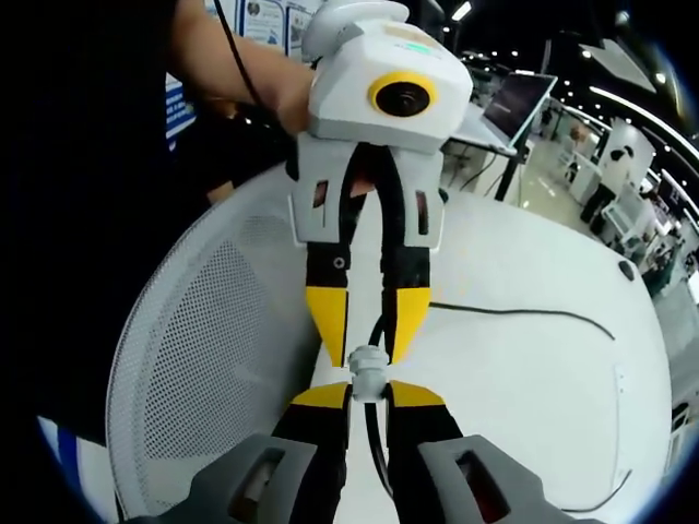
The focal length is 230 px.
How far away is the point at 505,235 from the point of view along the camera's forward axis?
42.4 centimetres

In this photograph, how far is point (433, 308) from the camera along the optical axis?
1.002 feet

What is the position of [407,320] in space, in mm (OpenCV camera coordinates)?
(27, 27, 125)

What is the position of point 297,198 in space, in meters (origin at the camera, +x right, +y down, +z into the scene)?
(-0.032, -0.038, 0.113)

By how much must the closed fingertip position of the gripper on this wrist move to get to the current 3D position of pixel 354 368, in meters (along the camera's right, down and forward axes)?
(-0.007, -0.009, -0.008)

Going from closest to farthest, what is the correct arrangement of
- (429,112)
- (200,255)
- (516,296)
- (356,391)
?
(429,112) → (356,391) → (200,255) → (516,296)

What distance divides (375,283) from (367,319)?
59 mm

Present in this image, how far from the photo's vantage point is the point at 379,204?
0.452 metres

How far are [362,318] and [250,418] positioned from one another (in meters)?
0.184

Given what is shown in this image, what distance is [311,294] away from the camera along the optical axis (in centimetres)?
11.5

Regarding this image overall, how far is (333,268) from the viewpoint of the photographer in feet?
0.381

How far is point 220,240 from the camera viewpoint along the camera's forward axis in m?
0.196

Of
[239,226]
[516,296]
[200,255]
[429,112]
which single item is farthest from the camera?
[516,296]

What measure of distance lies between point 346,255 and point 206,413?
0.634ft

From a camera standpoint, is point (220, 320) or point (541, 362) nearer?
point (220, 320)

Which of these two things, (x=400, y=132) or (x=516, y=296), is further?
(x=516, y=296)

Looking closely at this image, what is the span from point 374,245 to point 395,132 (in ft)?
0.918

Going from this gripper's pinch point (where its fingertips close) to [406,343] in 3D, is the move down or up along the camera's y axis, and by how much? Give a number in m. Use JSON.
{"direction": "up", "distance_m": 0.020}

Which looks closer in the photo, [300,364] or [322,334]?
[322,334]

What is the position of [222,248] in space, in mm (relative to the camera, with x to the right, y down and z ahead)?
(-135, -22, 198)

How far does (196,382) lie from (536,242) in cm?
64.3

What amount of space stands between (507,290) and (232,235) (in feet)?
1.320

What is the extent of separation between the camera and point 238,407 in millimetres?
182

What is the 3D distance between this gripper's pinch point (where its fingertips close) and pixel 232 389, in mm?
154

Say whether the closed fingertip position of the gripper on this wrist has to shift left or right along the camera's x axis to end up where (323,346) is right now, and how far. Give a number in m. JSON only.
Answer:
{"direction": "left", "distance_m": 0.047}

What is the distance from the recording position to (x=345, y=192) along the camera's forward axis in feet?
0.398

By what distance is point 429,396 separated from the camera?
0.085 metres
